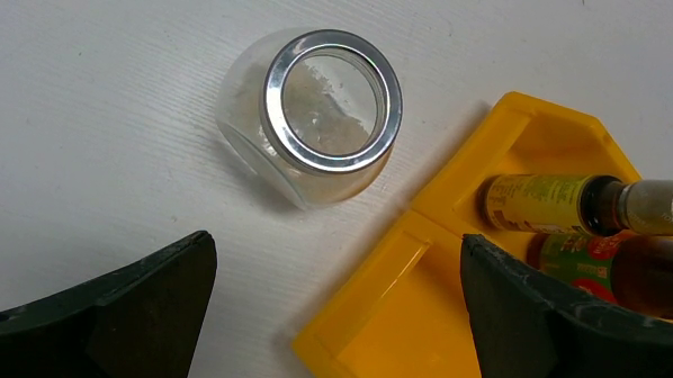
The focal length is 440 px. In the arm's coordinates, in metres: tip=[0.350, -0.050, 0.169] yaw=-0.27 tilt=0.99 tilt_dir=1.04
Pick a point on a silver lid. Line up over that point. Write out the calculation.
Silver lid: at (656, 206)
Going straight down, the gripper lands at: (262, 229)
Offset right in the image ≈ 0.167 m
Offset up in the image ≈ 0.013 m
Image right, in the arm's axes = (cos(yaw), sin(yaw)) = (cos(-0.27), sin(-0.27)) = (0.964, -0.267)
Image up, in the arm's axes = (-sin(yaw), cos(yaw)) = (0.267, 0.964)
Move = offset right × image right + offset up × image up = 0.167 × (0.964, -0.267) + 0.013 × (0.267, 0.964) = (0.164, -0.032) m
Goal = tip + move = (0.350, -0.050) + (0.164, -0.032) = (0.514, -0.082) m
Distance to move = √(0.164² + (-0.032)²) = 0.167 m
Already lined up (within 0.02 m)? 0.167 ≥ 0.02, so no
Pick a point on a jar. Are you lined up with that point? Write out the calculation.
Jar: at (308, 110)
Going straight down, the gripper lands at: (262, 229)
Offset right in the image ≈ 0.027 m
Offset up in the image ≈ 0.079 m
Image right, in the arm's axes = (cos(yaw), sin(yaw)) = (cos(-0.27), sin(-0.27)) = (0.964, -0.267)
Image up, in the arm's axes = (-sin(yaw), cos(yaw)) = (0.267, 0.964)
Move = offset right × image right + offset up × image up = 0.027 × (0.964, -0.267) + 0.079 × (0.267, 0.964) = (0.047, 0.069) m
Goal = tip + move = (0.350, -0.050) + (0.047, 0.069) = (0.397, 0.019) m
Distance to move = √(0.047² + 0.069²) = 0.083 m
Lined up (within 0.02 m)? 0.083 ≥ 0.02, so no
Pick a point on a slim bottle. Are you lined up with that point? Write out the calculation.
Slim bottle: at (531, 203)
Going straight down, the gripper lands at: (262, 229)
Offset right in the image ≈ 0.164 m
Offset up in the image ≈ 0.017 m
Image right, in the arm's axes = (cos(yaw), sin(yaw)) = (cos(-0.27), sin(-0.27)) = (0.964, -0.267)
Image up, in the arm's axes = (-sin(yaw), cos(yaw)) = (0.267, 0.964)
Move = offset right × image right + offset up × image up = 0.164 × (0.964, -0.267) + 0.017 × (0.267, 0.964) = (0.163, -0.027) m
Goal = tip + move = (0.350, -0.050) + (0.163, -0.027) = (0.513, -0.077) m
Distance to move = √(0.163² + (-0.027)²) = 0.165 m
Lined up (within 0.02 m)? 0.165 ≥ 0.02, so no
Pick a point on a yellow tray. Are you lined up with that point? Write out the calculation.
Yellow tray: at (388, 345)
Going straight down, the gripper lands at: (262, 229)
Offset right in the image ≈ 0.091 m
Offset up in the image ≈ -0.086 m
Image right, in the arm's axes = (cos(yaw), sin(yaw)) = (cos(-0.27), sin(-0.27)) = (0.964, -0.267)
Image up, in the arm's axes = (-sin(yaw), cos(yaw)) = (0.267, 0.964)
Move = offset right × image right + offset up × image up = 0.091 × (0.964, -0.267) + (-0.086) × (0.267, 0.964) = (0.065, -0.107) m
Goal = tip + move = (0.350, -0.050) + (0.065, -0.107) = (0.415, -0.157) m
Distance to move = √(0.065² + (-0.107)²) = 0.125 m
Lined up (within 0.02 m)? 0.125 ≥ 0.02, so no
